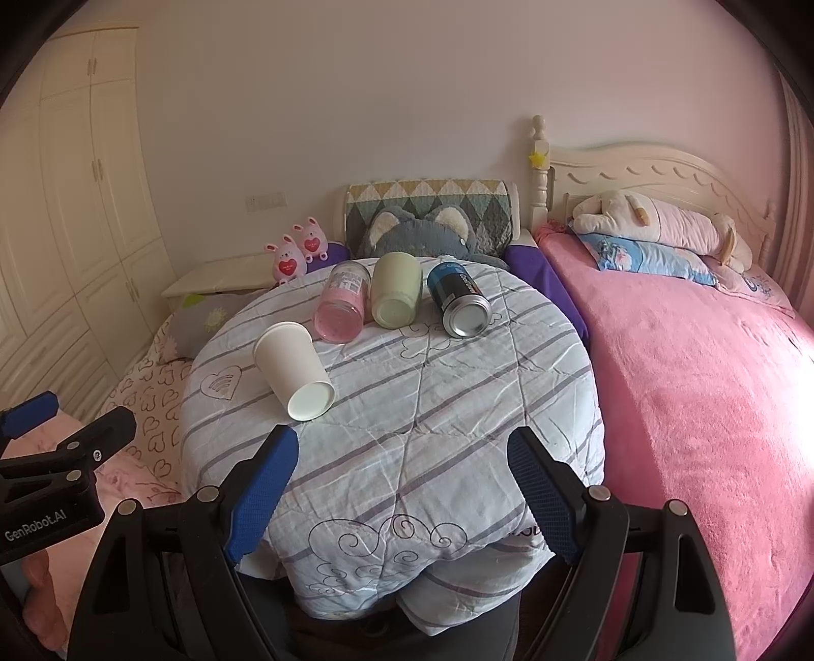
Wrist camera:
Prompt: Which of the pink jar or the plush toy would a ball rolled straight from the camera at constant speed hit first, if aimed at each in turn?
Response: The pink jar.

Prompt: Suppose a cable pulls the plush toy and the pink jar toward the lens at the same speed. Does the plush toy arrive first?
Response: No.

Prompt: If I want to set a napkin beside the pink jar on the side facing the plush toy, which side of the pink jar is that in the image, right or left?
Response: Right.

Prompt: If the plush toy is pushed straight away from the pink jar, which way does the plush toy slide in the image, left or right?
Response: Right.

